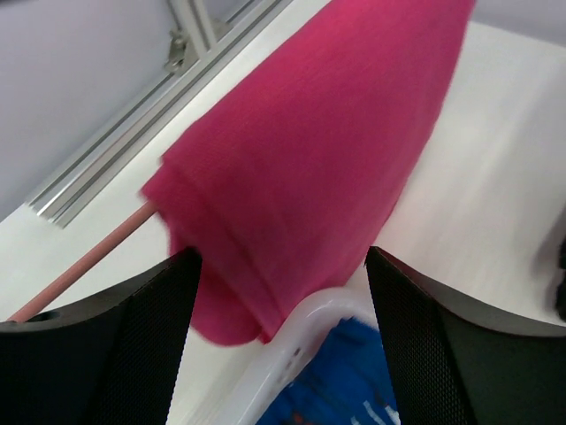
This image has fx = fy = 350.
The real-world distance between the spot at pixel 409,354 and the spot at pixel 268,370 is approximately 14 centimetres.
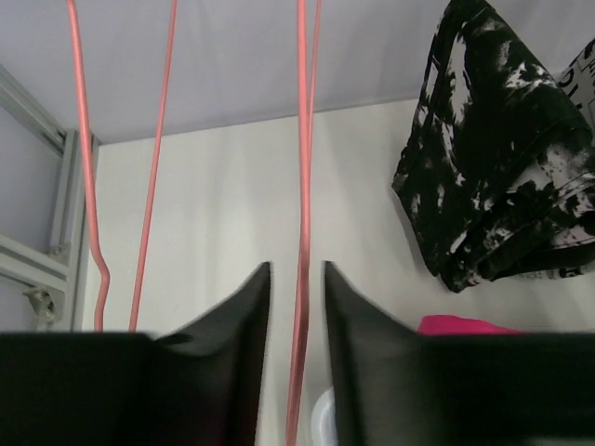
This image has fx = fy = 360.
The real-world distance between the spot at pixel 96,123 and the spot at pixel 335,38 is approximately 44 centimetres.
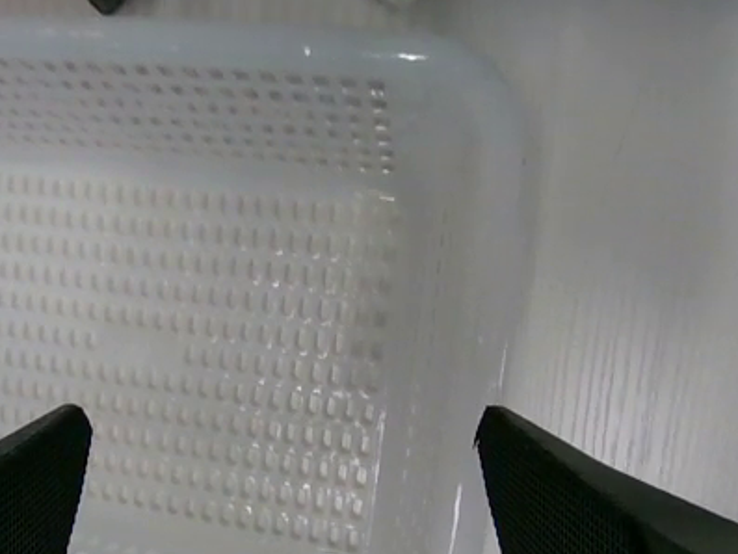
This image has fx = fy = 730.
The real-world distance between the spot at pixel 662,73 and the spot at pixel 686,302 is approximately 10 centimetres.
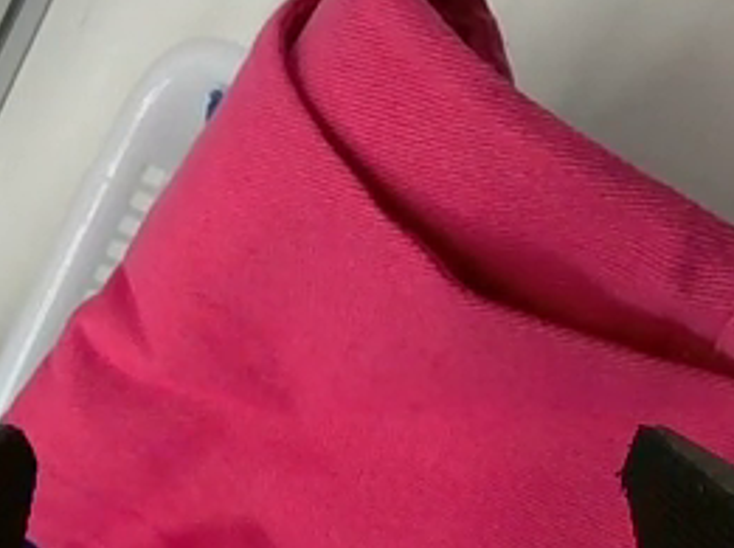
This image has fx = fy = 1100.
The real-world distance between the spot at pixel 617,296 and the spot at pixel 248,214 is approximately 10 centimetres.
